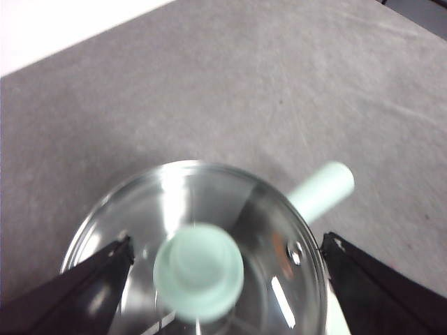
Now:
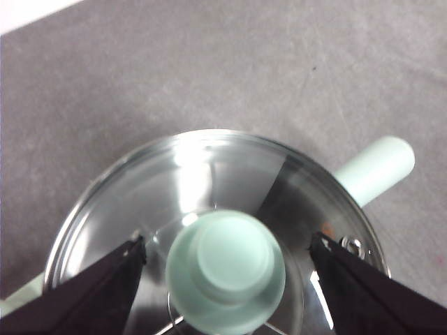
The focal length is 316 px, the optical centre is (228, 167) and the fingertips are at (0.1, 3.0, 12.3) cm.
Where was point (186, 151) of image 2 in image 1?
[170, 180]
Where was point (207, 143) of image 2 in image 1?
[187, 173]
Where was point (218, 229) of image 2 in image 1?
[193, 237]
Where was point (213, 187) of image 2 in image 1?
[192, 208]
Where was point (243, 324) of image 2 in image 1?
[212, 306]
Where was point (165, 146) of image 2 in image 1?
[152, 176]
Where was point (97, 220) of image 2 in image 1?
[98, 238]
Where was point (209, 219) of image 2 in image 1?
[186, 231]
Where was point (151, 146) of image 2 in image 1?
[138, 176]
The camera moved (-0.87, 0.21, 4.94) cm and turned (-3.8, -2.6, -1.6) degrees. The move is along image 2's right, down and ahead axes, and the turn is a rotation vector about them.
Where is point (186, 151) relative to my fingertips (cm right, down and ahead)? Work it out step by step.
Same point in image 1: (170, 180)
Lens distortion: small
Without the rotation = (170, 180) rotated by (3.8, 2.6, 1.6) degrees = (185, 158)
Parallax in y = 158 - 151 = 7 px, too small to triangulate
Estimated depth ≈ 17.5 cm
Right of the camera = (x - centre x) · depth / focal length = (186 - 228) · 17.5 / 316 = -2.3 cm
Down from the camera = (y - centre y) · depth / focal length = (151 - 167) · 17.5 / 316 = -0.9 cm
From the fingertips = (right, down, depth) - fingertips = (-2.3, -0.9, 17.5) - (0.1, 3.0, 12.3) = (-2.4, -3.9, 5.2) cm
Between the fingers? no
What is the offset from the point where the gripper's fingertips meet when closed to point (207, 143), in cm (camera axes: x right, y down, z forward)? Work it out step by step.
Same point in image 1: (187, 173)
Lens distortion: small
Without the rotation = (187, 173) rotated by (3.8, 2.6, 1.6) degrees = (202, 151)
Parallax in y = 151 - 143 = 8 px, too small to triangulate
Estimated depth ≈ 17.8 cm
Right of the camera = (x - centre x) · depth / focal length = (207 - 228) · 17.8 / 316 = -1.2 cm
Down from the camera = (y - centre y) · depth / focal length = (143 - 167) · 17.8 / 316 = -1.4 cm
From the fingertips = (right, down, depth) - fingertips = (-1.2, -1.4, 17.8) - (0.1, 3.0, 12.3) = (-1.3, -4.4, 5.5) cm
Between the fingers? no
